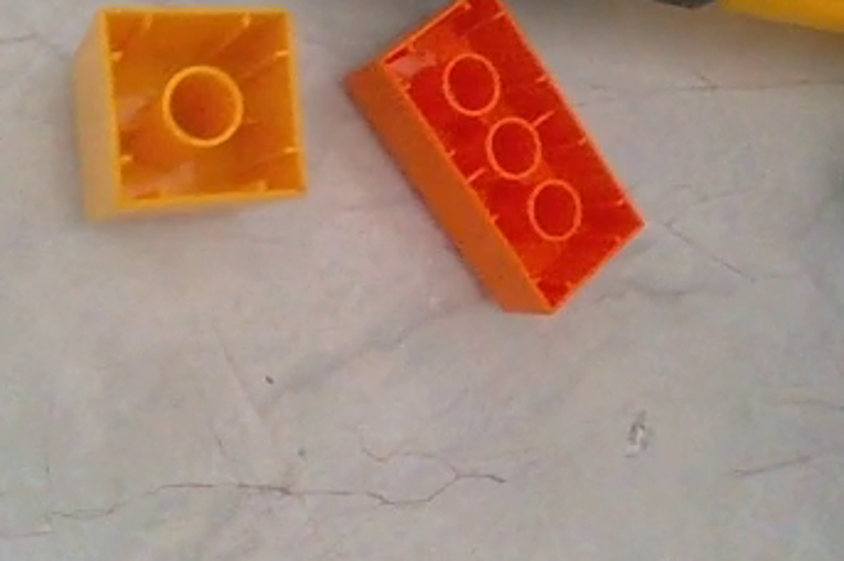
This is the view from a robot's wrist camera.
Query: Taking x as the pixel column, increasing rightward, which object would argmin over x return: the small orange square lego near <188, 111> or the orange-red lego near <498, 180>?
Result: The small orange square lego
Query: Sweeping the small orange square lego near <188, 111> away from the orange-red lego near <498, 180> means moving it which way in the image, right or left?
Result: Left
